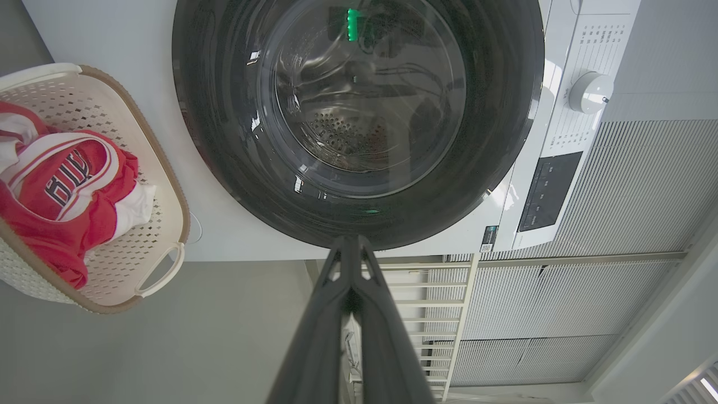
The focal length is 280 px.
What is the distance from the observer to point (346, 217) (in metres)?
0.509

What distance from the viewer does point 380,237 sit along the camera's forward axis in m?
0.494

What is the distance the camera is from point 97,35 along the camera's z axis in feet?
1.237

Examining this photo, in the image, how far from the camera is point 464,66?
1.216ft

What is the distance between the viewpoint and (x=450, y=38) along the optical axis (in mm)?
355

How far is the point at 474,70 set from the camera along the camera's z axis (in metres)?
0.361
